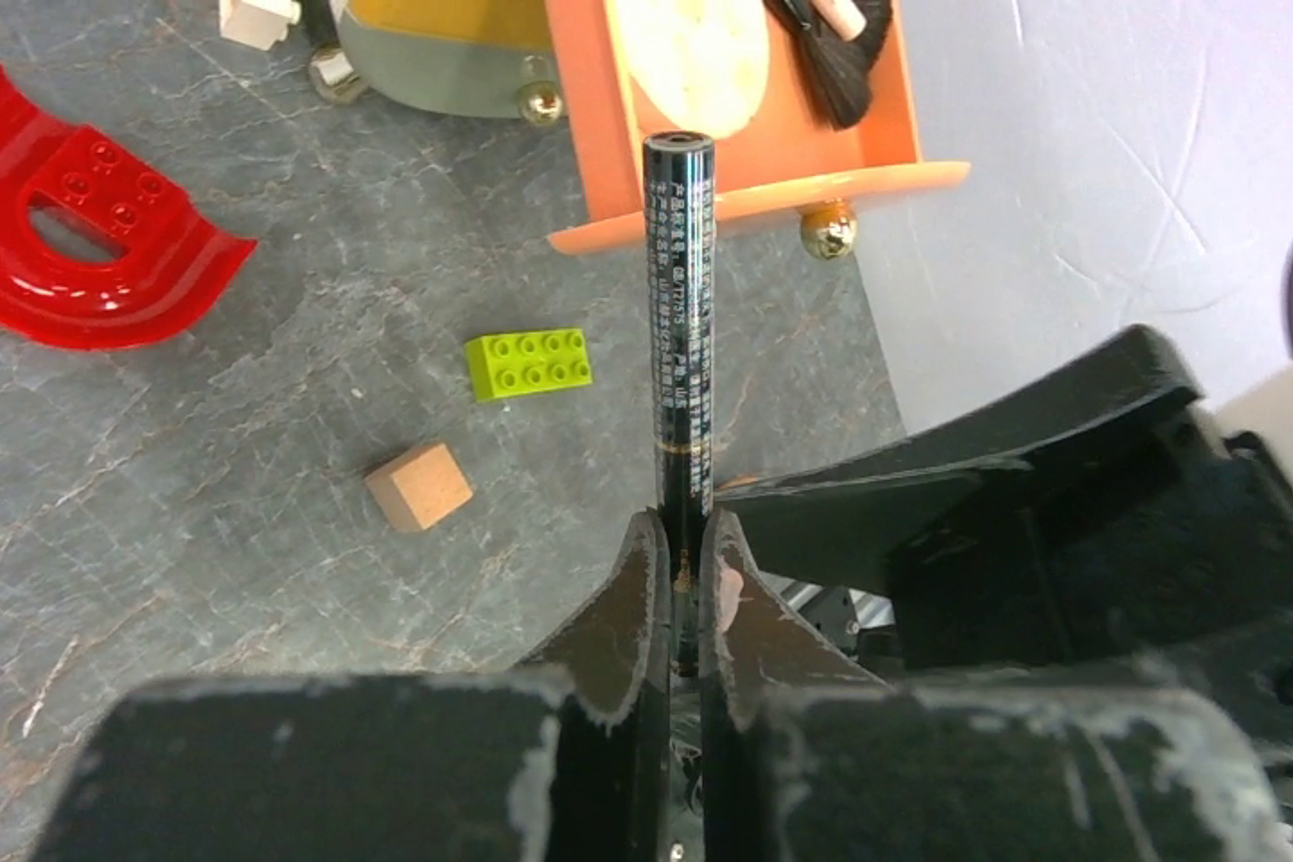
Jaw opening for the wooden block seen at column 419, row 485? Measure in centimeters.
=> 3.7 cm
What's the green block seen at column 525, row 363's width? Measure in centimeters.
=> 3.1 cm
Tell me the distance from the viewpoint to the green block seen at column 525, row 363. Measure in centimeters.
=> 40.5 cm
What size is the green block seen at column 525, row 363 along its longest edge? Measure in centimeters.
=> 6.5 cm
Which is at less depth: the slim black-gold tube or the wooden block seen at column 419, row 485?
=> the slim black-gold tube
